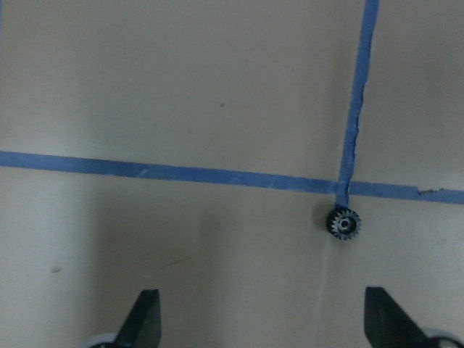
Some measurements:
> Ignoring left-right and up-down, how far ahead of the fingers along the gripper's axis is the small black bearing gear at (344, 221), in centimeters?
7.8
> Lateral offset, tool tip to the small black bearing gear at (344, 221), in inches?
right by 2.5
